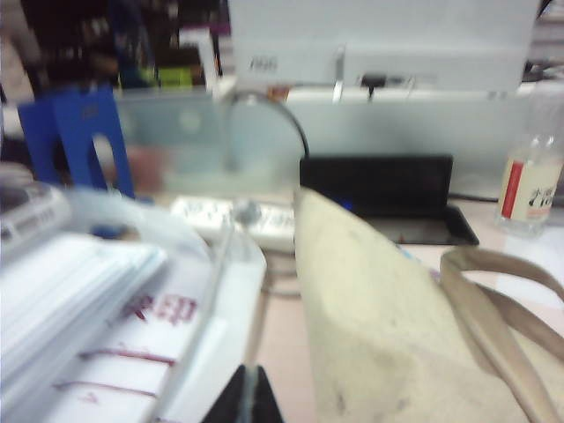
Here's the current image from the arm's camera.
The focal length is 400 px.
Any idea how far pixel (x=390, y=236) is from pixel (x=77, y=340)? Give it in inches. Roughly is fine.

Roughly 16in.

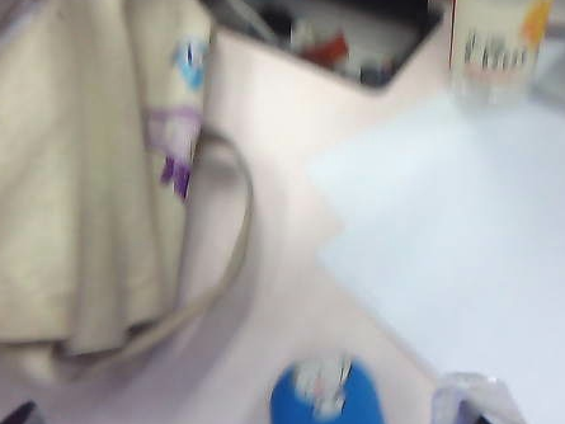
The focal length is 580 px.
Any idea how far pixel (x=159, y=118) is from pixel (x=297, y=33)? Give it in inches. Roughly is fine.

Roughly 7in.

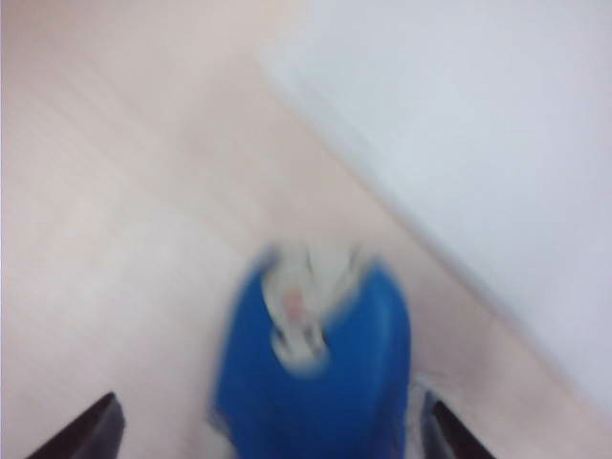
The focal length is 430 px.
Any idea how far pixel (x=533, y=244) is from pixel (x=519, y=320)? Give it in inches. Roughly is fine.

Roughly 1in.

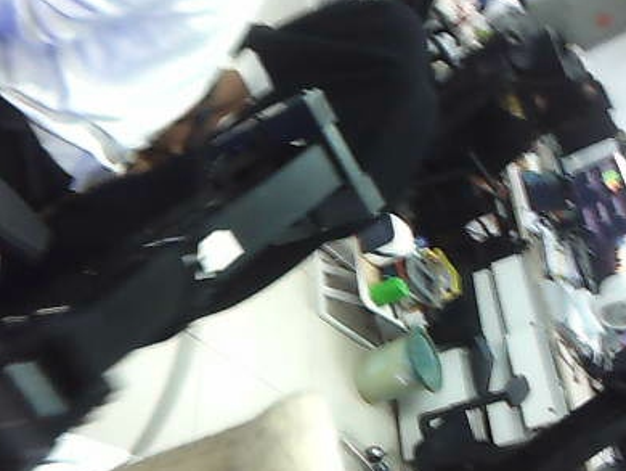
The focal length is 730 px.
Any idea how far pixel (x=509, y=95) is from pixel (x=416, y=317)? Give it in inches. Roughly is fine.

Roughly 45in.

